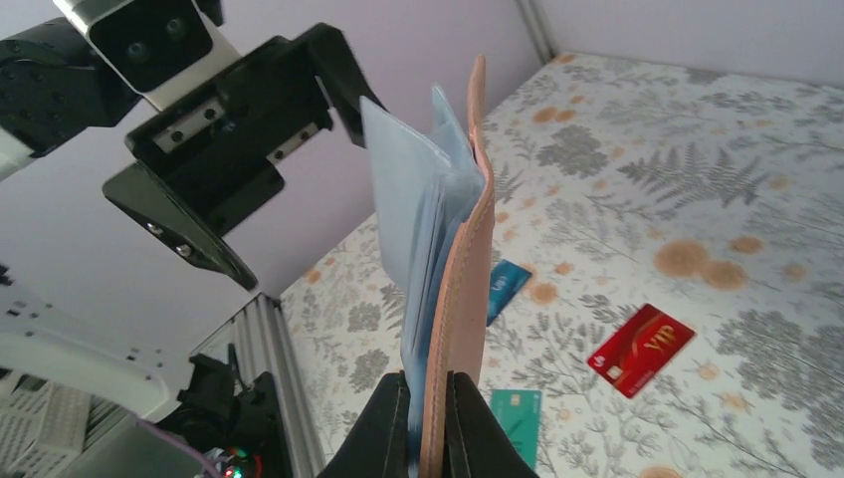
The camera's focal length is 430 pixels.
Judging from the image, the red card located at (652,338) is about eight centimetres long.
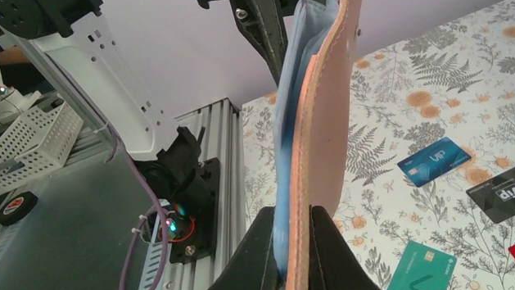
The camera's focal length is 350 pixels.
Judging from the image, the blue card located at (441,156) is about eight centimetres long.
